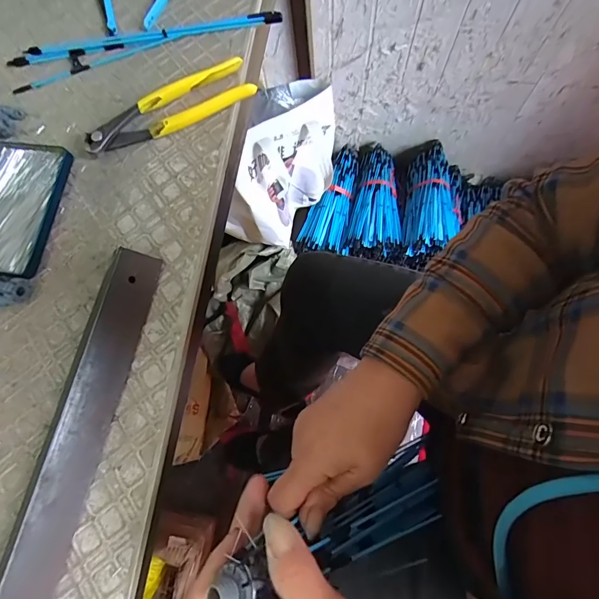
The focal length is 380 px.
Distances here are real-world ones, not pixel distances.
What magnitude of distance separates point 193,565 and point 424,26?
1115mm

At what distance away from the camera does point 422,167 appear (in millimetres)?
951

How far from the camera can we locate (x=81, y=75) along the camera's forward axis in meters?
0.389

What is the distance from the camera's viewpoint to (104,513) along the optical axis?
0.285 metres

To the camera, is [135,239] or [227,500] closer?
[135,239]

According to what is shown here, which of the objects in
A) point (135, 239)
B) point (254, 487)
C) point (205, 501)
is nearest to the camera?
point (254, 487)

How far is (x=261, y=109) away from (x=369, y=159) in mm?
342

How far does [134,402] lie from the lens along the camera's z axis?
0.304 metres

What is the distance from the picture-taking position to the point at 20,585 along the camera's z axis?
262 millimetres

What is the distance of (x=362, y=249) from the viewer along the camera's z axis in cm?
92.7

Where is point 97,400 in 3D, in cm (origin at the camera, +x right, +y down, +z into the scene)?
(-15.5, 7.7, 29.3)

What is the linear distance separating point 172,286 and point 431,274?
0.697 ft

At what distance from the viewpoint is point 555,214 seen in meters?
0.262

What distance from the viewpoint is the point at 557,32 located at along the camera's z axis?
2.077 ft

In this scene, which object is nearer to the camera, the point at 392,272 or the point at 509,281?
the point at 509,281

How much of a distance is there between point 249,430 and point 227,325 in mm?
272

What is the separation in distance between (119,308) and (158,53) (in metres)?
0.268

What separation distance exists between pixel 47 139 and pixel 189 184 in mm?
160

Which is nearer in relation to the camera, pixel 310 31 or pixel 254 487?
pixel 254 487

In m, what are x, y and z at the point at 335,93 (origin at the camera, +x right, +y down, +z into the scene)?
(0.084, -0.476, 0.880)

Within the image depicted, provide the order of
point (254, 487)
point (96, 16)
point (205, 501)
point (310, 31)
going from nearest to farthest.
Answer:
1. point (254, 487)
2. point (96, 16)
3. point (310, 31)
4. point (205, 501)

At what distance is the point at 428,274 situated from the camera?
0.297 metres

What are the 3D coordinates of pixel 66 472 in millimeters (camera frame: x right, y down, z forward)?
(-170, 126, 280)
